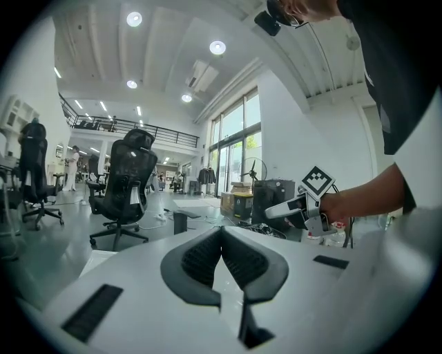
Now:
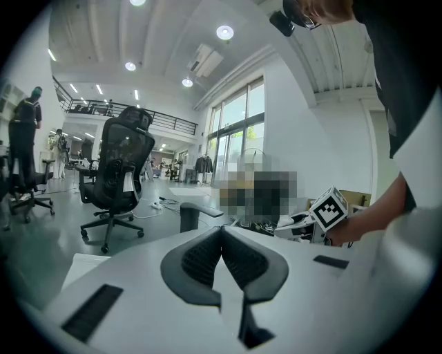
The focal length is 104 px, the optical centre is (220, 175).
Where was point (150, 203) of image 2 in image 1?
[154, 215]
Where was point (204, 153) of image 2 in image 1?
[206, 164]
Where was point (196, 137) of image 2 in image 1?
[198, 149]
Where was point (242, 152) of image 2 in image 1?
[242, 161]
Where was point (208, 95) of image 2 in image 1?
[207, 109]
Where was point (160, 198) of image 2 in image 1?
[165, 210]
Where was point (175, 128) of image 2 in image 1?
[177, 142]
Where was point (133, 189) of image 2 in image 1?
[139, 201]
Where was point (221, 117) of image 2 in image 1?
[220, 129]
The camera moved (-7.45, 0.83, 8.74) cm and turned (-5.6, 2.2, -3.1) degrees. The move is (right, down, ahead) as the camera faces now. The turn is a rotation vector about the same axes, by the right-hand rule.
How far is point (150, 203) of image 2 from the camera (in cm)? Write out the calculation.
Same point in image 1: (154, 215)
Lens distortion: too large to triangulate
Estimated depth ≈ 182.1 cm
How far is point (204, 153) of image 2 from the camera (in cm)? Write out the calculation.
Same point in image 1: (206, 164)
Lens distortion: small
Without the rotation = (206, 164) rotated by (5.6, -2.2, 3.1) degrees = (203, 153)
Parallax in x = 203 − 204 = -1 px, too small to triangulate
Estimated depth ≈ 613.3 cm
